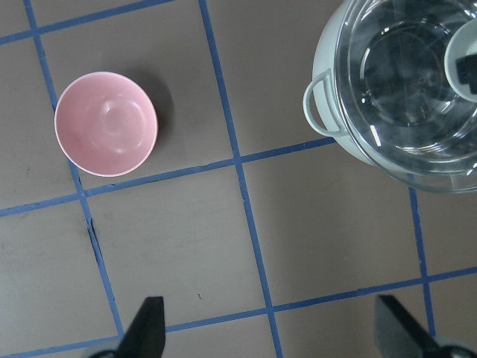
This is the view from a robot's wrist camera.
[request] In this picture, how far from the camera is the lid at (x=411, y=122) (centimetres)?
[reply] It's about 44.9 cm away.
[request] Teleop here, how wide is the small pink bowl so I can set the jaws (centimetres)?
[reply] That'd be about 13.4 cm.
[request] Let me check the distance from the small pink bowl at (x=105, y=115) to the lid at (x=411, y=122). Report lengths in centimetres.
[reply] Roughly 41.7 cm.
